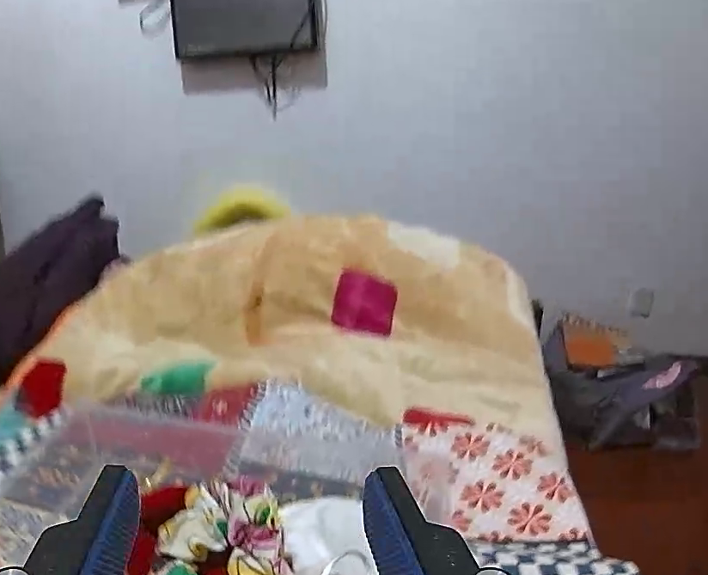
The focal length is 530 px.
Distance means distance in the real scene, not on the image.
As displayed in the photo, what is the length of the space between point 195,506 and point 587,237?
151.0cm

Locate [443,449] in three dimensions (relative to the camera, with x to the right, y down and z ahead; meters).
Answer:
(0.095, 0.159, 0.516)

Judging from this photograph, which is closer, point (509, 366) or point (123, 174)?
point (509, 366)

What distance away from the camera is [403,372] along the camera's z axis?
0.622 metres

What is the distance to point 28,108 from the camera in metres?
1.401

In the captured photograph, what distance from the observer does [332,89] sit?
138.6cm

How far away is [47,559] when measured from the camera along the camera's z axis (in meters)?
0.071

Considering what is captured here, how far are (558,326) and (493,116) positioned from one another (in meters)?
0.608

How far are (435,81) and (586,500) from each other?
1112 mm

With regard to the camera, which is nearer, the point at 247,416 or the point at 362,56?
the point at 247,416

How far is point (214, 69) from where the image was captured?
1.369 m

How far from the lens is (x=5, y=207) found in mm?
1525

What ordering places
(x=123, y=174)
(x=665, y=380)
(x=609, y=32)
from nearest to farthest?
(x=665, y=380) → (x=609, y=32) → (x=123, y=174)

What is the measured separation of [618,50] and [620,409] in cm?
97.1

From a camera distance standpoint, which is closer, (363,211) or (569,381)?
(569,381)

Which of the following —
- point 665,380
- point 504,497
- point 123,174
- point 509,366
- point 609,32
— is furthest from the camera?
point 123,174

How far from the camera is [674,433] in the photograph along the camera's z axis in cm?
122.2

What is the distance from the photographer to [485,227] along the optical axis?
150.8cm

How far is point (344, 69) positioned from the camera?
4.467 ft

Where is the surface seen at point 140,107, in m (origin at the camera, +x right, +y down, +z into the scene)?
(-0.598, -0.547, 1.410)

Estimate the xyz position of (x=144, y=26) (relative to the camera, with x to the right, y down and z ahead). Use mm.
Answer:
(-556, -774, 1318)

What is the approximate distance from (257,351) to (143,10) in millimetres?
1198

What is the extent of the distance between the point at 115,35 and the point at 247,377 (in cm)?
127.8
